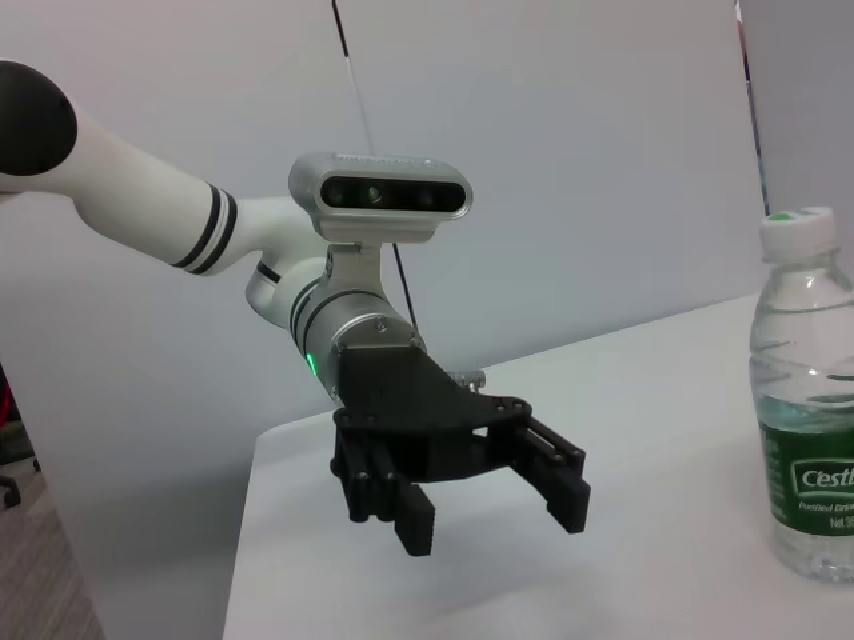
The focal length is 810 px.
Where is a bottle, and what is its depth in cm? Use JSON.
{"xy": [802, 334], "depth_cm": 37.4}
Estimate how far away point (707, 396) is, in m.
0.661
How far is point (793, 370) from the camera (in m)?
0.377
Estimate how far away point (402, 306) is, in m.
0.871
